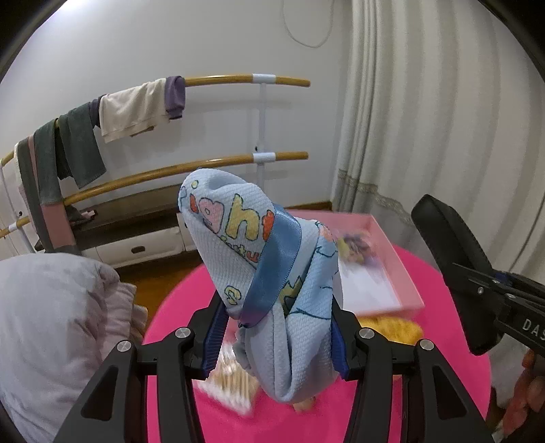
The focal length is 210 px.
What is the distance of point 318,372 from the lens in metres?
0.086

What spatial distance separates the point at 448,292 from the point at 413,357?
52.2 cm

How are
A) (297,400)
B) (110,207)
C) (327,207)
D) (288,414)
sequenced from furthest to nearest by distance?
1. (327,207)
2. (110,207)
3. (288,414)
4. (297,400)

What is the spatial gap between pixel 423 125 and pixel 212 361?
4.554ft

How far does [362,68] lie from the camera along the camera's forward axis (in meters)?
1.078

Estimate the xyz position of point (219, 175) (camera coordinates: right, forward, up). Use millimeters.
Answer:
(-23, 88, 27)

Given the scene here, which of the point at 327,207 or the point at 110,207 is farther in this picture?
the point at 327,207

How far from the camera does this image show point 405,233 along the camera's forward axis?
4.058 feet

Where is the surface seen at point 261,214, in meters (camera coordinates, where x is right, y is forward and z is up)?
(-0.004, 0.086, 0.010)

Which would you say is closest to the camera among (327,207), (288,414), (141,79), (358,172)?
(288,414)

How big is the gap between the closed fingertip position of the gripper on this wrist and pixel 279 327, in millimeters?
45

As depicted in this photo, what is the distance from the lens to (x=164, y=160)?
1.318 m

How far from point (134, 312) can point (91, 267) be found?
0.187 metres

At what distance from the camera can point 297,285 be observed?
9.4cm

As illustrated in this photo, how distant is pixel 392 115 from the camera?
3.442 ft

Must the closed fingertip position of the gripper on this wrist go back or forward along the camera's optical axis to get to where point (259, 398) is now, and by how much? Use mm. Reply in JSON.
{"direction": "forward", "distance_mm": 109}

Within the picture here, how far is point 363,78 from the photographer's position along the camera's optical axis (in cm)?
108.3

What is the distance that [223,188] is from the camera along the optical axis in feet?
0.272

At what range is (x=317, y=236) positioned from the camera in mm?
99

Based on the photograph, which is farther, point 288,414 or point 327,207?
point 327,207

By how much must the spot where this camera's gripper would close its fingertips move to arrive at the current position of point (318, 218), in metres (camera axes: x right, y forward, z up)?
(0.123, 0.412, 0.087)

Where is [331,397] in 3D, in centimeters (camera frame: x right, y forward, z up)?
(8.9, 24.1, -23.4)

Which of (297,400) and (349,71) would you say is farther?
(349,71)

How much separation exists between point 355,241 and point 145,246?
130.1 cm

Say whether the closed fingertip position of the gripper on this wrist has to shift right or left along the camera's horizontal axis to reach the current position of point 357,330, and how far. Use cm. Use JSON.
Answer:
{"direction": "right", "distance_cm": 3.6}

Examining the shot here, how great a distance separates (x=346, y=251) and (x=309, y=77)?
5.046 ft

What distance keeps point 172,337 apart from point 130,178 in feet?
4.260
